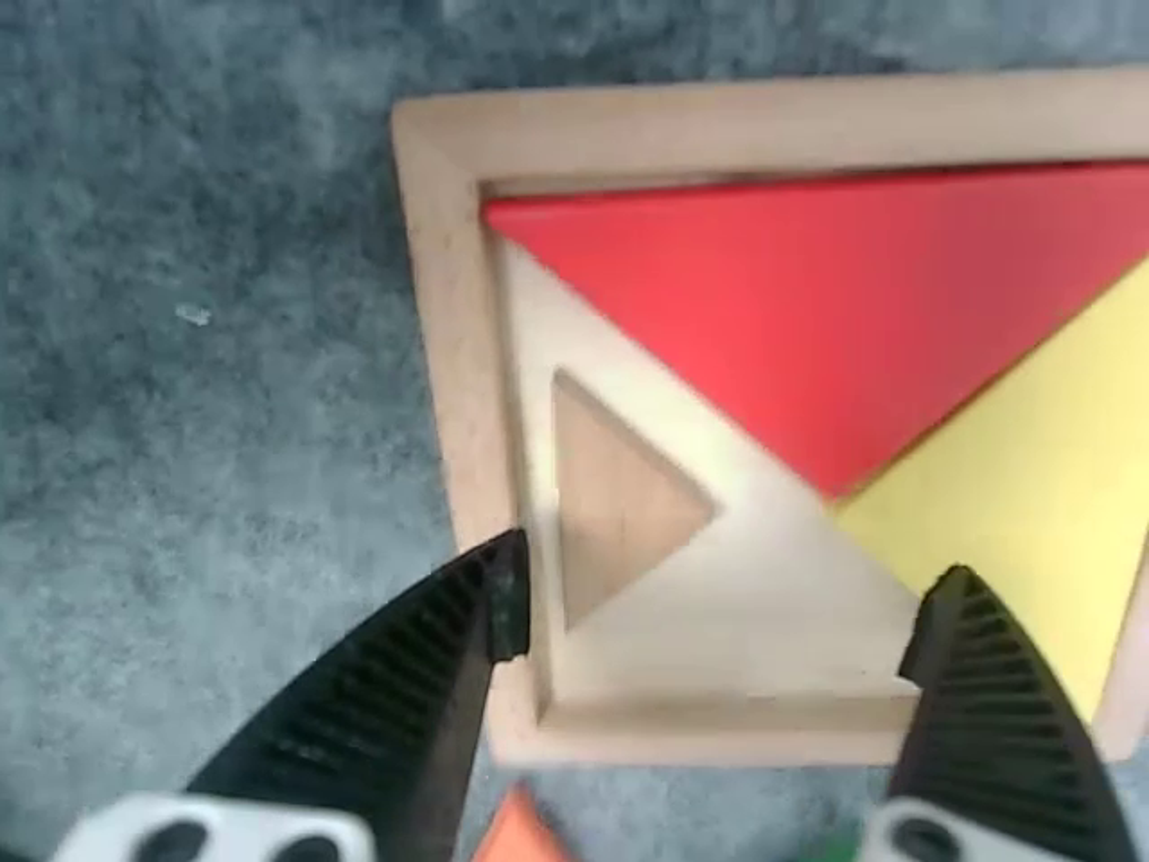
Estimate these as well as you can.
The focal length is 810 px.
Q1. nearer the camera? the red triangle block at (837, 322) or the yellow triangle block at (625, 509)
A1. the red triangle block

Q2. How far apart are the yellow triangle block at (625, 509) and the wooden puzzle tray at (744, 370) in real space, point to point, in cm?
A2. about 3.5 centimeters

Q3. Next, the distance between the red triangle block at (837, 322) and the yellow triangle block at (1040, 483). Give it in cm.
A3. about 4.3 centimeters

